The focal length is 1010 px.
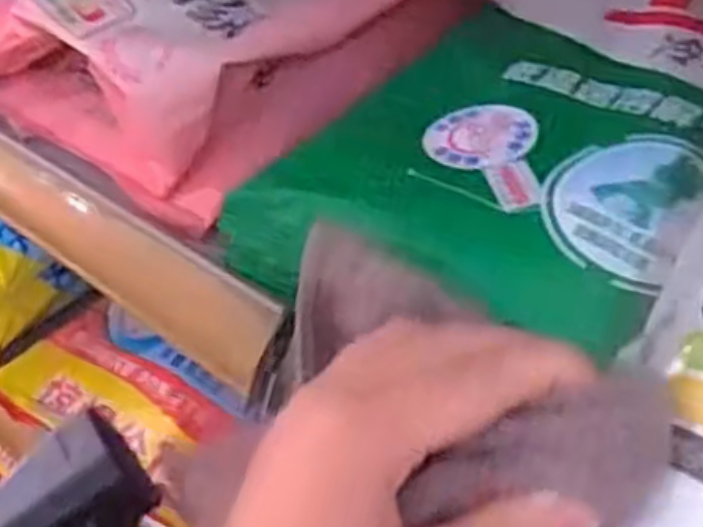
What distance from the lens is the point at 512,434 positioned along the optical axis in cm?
26.7

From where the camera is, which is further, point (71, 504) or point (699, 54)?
point (699, 54)

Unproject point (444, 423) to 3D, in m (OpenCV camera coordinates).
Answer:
(0.022, 0.040, 0.259)

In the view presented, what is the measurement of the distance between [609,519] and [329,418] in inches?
2.88

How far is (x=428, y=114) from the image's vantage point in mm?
406

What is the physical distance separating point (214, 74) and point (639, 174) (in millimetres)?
178

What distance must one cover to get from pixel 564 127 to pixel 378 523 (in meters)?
0.191

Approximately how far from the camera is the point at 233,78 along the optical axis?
0.462 metres

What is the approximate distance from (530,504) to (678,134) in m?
0.169

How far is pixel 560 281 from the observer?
0.339 meters

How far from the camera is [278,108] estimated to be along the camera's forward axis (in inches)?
20.11

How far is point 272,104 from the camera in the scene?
0.512 meters

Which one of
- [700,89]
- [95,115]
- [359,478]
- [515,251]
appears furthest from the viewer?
[95,115]

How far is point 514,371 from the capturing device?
0.269 m

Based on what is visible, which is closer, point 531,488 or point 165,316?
point 531,488

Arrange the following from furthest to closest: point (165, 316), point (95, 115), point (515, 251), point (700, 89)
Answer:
point (95, 115)
point (165, 316)
point (700, 89)
point (515, 251)

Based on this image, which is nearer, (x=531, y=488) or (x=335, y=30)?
(x=531, y=488)

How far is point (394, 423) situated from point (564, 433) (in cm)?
4.4

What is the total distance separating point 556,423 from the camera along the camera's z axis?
266 millimetres

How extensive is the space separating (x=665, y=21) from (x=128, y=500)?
293 mm

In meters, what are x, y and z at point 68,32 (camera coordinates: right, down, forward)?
(-0.123, -0.101, 0.426)

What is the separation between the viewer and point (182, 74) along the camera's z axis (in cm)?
43.0

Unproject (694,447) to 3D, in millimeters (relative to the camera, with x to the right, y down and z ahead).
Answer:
(83, 45, 264)
